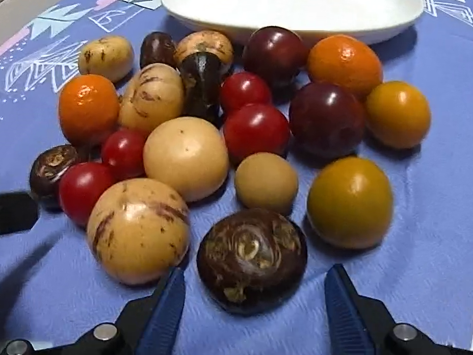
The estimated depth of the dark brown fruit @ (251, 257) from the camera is 111 mm.
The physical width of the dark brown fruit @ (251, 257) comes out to 42 mm.
